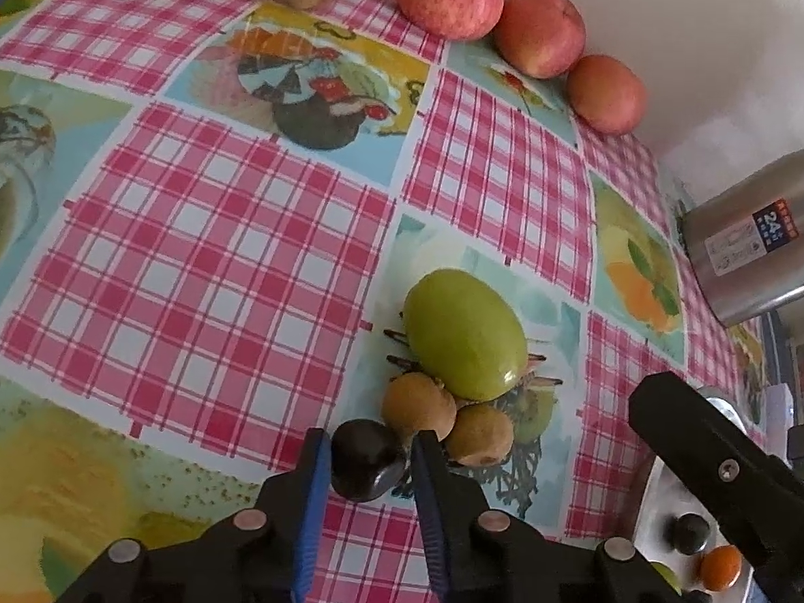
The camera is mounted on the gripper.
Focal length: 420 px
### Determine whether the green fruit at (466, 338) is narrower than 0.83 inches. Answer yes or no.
No

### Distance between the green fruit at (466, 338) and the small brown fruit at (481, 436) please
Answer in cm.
3.7 centimeters

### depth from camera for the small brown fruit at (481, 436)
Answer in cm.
14.2 centimeters

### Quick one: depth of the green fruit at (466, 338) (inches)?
5.3 inches

